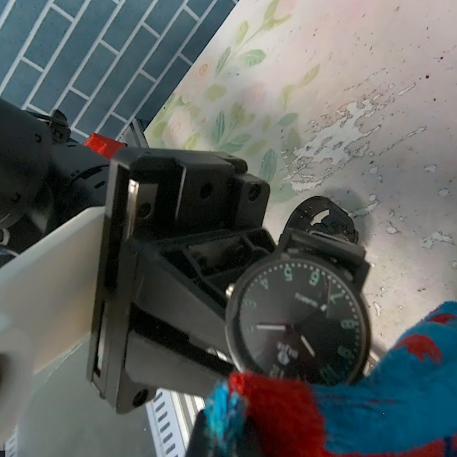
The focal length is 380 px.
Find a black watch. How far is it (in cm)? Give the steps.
Location: (297, 318)
Endpoints: (228, 294), (369, 316)
Size in the image = √((369 − 228)² + (316 − 294)²) = 143 px
Real size ≈ 3.9 cm
Distance from the camera = focal length × real size / size in the image = 380 × 3.9 / 143 = 10.4 cm
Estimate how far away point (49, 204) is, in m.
0.189
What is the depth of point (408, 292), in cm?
30.0
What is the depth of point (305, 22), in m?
0.481
